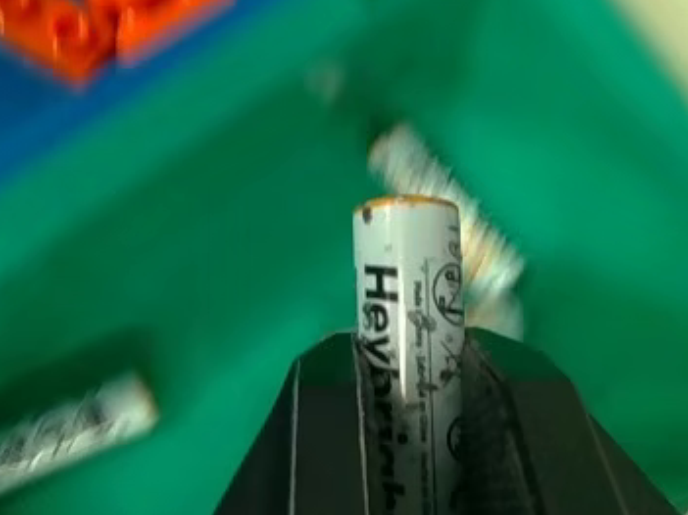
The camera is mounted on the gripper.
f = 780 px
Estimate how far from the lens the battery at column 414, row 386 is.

8.8 cm.

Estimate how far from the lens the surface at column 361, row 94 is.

16.3 cm.

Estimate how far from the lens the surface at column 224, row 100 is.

11.8 cm.

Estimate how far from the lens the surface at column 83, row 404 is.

16.4 cm.

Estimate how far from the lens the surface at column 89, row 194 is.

10.9 cm.

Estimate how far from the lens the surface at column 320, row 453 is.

6.8 cm.

